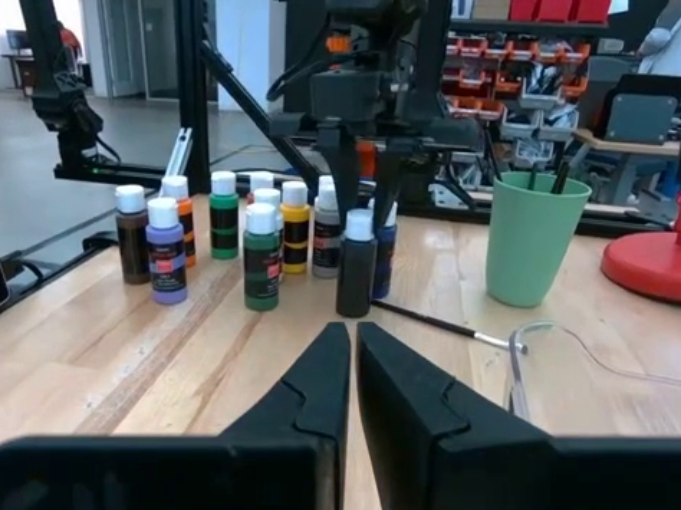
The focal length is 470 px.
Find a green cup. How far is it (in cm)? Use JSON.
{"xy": [536, 216], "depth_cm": 42.2}
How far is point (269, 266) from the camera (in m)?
0.43
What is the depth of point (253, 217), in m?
0.41
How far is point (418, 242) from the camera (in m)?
0.62
